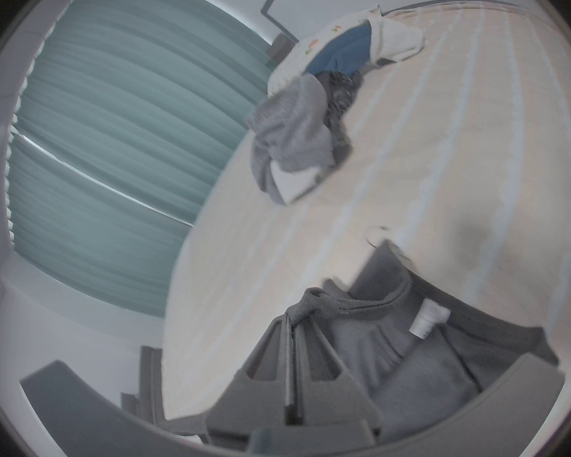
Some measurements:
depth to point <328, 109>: 11 in
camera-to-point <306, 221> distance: 10 in
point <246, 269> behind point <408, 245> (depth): 8 in
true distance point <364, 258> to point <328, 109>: 11 in
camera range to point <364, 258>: 7 in
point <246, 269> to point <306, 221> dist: 7 in
